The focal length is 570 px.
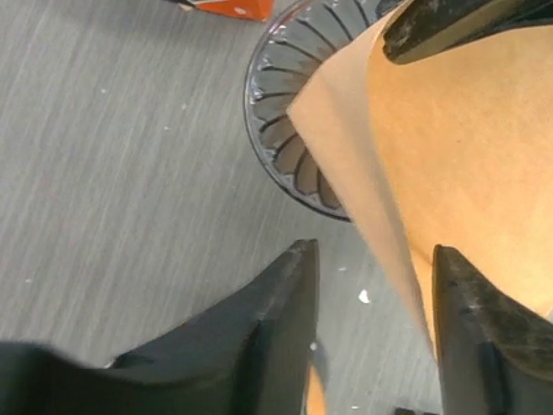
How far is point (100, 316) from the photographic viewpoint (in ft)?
1.522

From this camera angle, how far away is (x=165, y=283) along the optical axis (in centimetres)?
46.0

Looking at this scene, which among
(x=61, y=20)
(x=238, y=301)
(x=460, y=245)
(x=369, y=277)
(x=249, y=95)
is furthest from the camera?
(x=61, y=20)

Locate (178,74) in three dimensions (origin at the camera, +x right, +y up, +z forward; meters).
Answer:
(-0.075, 0.106, 0.470)

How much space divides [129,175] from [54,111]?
79 millimetres

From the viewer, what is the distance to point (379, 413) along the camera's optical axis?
433mm

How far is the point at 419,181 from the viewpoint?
0.469 ft

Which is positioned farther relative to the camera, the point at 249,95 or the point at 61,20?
the point at 61,20

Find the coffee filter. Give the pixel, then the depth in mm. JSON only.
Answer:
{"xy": [495, 153], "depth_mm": 143}

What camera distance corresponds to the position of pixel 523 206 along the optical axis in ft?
0.489

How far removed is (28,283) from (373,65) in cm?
40.4

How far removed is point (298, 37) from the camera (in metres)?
0.263

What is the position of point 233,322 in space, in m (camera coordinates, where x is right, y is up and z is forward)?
(-0.006, -0.018, 0.093)

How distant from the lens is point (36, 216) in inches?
18.70

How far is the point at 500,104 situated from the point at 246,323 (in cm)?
9.0

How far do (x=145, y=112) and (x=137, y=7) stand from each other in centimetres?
8.7

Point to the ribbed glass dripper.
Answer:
(279,104)

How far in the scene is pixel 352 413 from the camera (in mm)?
435

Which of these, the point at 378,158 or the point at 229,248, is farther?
the point at 229,248
